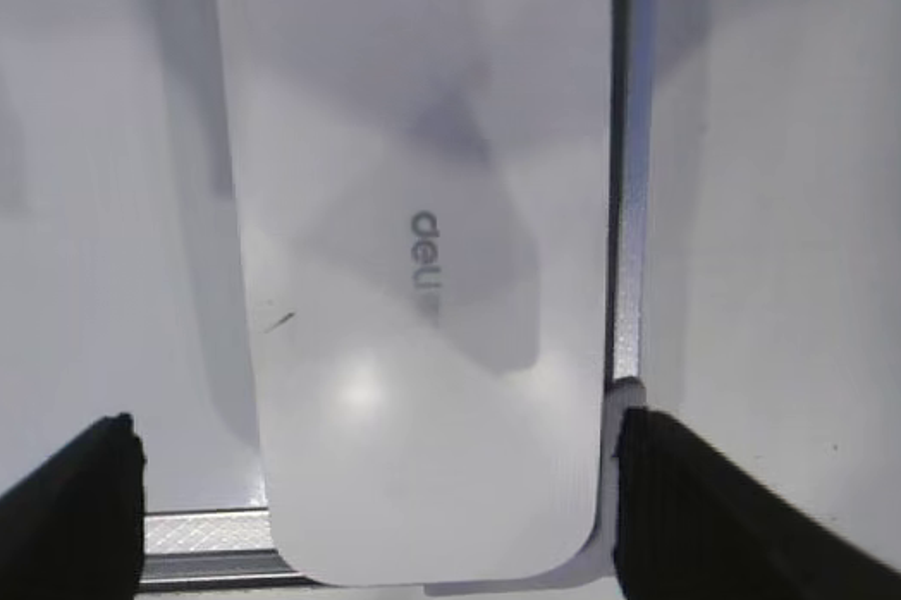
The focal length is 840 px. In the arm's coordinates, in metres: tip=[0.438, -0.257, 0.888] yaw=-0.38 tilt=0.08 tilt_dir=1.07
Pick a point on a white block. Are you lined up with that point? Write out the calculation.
White block: at (416, 217)
Where the gripper would land: (372, 370)
Gap right in the picture ≈ 0.007 m
Gap up in the picture ≈ 0.028 m
Picture right, in the arm's axes = (cos(yaw), sin(yaw)) = (cos(-0.38), sin(-0.38)) = (0.929, -0.371)
Picture up, in the arm's axes = (-sin(yaw), cos(yaw)) = (0.371, 0.929)
Move = gap right · picture right + gap up · picture up = 0.007 · (0.929, -0.371) + 0.028 · (0.371, 0.929) = (0.017, 0.023) m
New position = tip + move = (0.438, -0.257) + (0.017, 0.023) = (0.455, -0.234) m
Distance to move = √(0.017² + 0.023²) = 0.029 m
Lined up (within 0.02 m)? 0.029 ≥ 0.02, so no
